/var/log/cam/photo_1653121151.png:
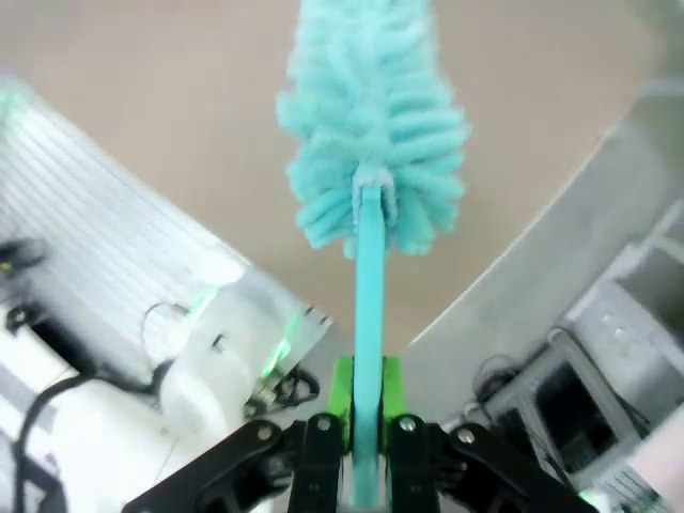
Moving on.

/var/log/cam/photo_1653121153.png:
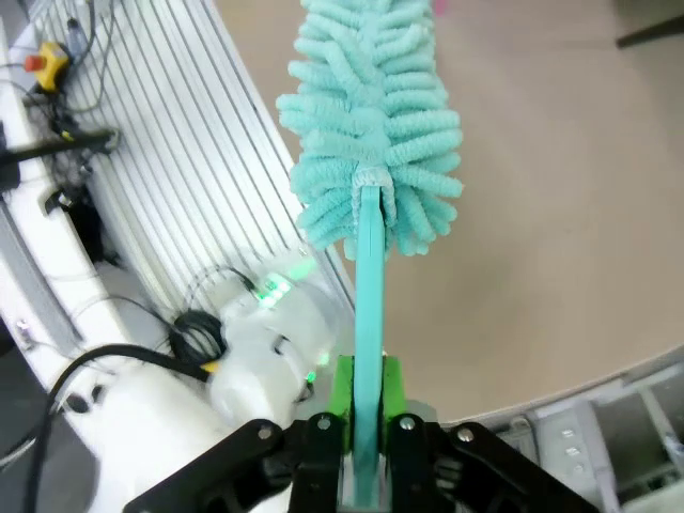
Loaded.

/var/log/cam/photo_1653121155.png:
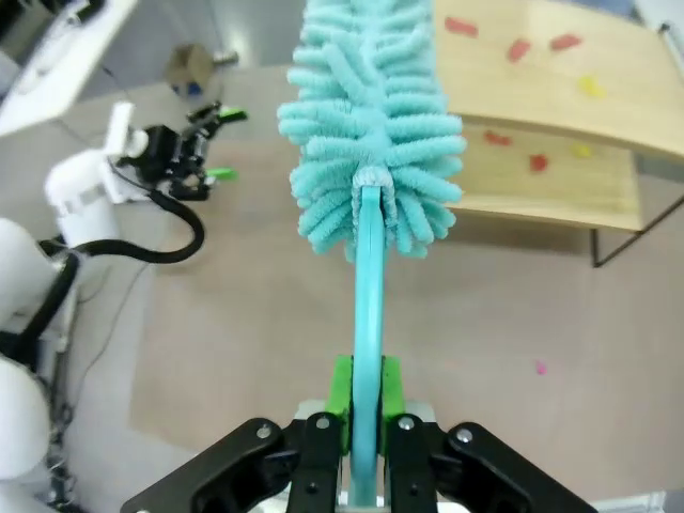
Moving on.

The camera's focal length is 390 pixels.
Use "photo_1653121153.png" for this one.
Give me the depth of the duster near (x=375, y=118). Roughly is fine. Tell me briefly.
13 centimeters or so.
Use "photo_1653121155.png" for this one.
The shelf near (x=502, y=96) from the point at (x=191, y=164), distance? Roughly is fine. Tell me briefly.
Best guess: 40 centimeters.
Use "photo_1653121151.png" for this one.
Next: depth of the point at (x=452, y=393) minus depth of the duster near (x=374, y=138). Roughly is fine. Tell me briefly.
About 152 centimeters.
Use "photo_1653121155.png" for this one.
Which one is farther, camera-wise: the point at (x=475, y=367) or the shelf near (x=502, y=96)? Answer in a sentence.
The point at (x=475, y=367) is further away.
